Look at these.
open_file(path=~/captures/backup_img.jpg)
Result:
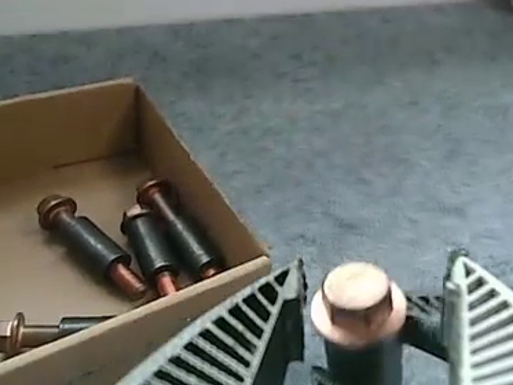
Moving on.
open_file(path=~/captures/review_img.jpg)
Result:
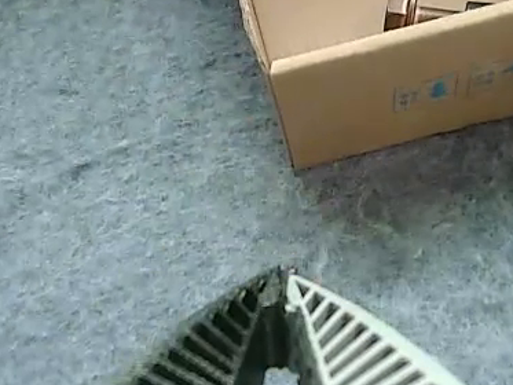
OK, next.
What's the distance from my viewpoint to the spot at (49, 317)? 8 in
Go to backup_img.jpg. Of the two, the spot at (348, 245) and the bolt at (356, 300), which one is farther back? The spot at (348, 245)
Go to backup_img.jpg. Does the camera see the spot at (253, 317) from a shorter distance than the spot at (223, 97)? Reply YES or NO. YES
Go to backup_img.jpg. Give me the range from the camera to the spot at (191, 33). 20 in
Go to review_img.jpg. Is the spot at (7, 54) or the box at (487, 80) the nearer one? The box at (487, 80)
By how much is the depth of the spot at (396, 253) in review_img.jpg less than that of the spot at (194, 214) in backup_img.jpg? 6 in
